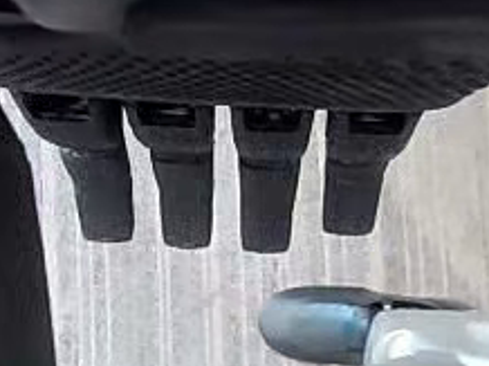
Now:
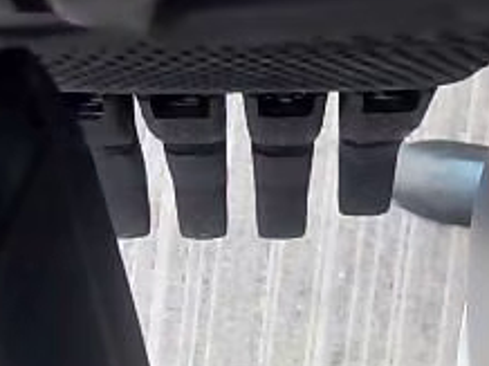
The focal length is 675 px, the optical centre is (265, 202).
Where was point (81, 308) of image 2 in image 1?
on the gripper
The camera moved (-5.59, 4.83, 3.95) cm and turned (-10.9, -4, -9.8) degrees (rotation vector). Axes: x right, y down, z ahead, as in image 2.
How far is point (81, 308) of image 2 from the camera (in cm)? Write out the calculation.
Match in image 1: it moves with the camera, so can't triangulate
Depth ≈ 6.2 cm
